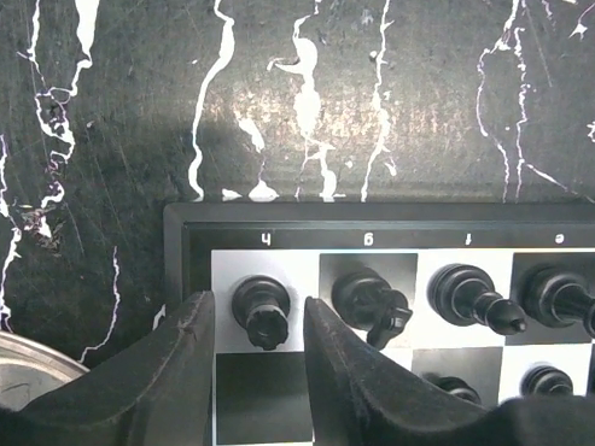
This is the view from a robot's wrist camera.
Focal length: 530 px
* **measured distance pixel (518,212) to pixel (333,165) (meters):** 0.060
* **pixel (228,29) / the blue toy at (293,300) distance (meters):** not in view
